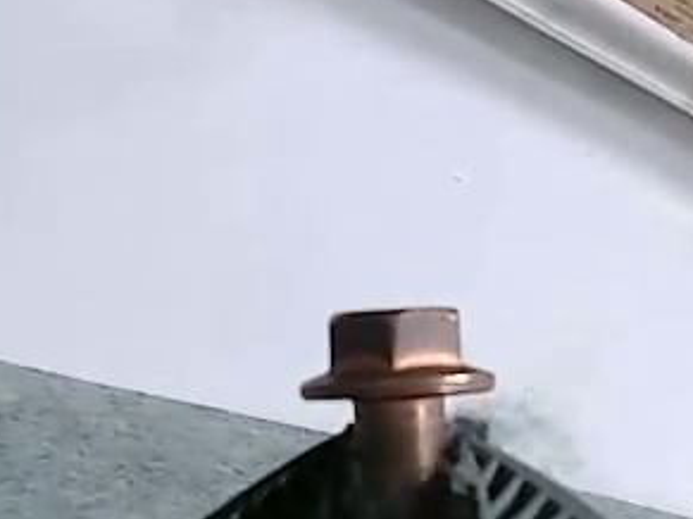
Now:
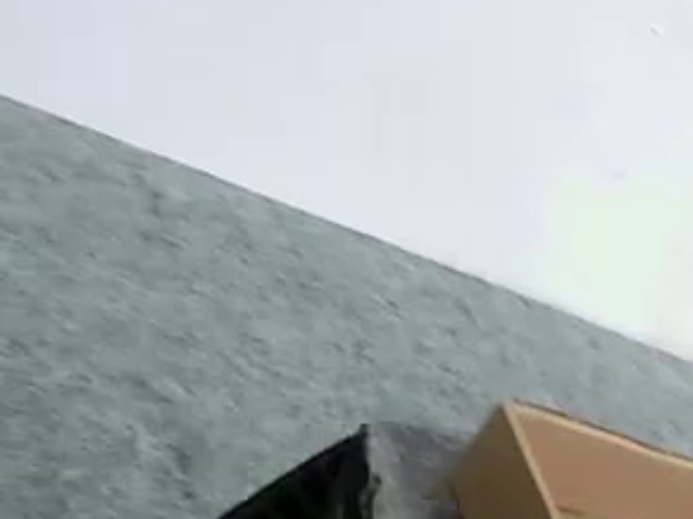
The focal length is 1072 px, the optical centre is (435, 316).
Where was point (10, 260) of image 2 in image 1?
out of view
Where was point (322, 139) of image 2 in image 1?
[153, 317]
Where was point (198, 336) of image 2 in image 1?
out of view
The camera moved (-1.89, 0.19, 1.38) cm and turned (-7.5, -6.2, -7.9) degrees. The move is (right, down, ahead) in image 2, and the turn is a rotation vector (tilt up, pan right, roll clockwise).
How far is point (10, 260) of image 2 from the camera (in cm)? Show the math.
Match in image 1: out of view, so can't triangulate
Estimated depth: about 32.9 cm
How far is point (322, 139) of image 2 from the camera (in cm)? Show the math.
Match in image 1: (153, 317)
Lens distortion: small
With the camera's turn undone = (153, 317) rotated by (7.5, 6.2, 7.9) degrees = (284, 147)
Disparity in x = 284 - 322 = -38 px
Pixels from centre = 284 - 435 = -151 px
Depth = (focal length * move right - pixels from centre * move ahead) / disparity = (1072 * (-1.89) - (-151) * 1.38) / (-38) = (-2026.08 - (-208.38)) / (-38) = -1817.7 / (-38) = 47.8 cm
